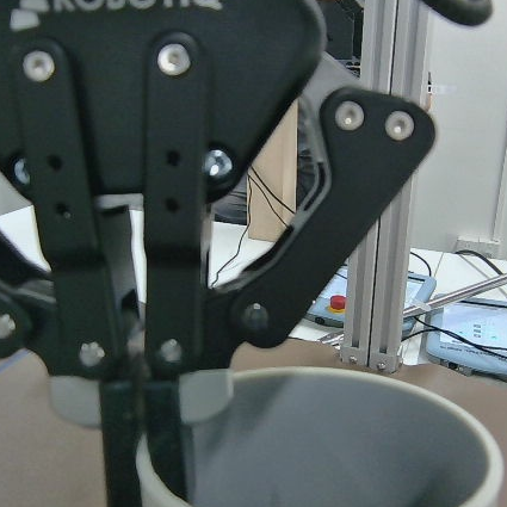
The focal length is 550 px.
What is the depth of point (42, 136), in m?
0.110
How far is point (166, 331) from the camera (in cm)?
12.2
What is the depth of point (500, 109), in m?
2.250
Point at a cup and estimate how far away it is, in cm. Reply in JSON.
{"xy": [340, 453], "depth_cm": 17.0}
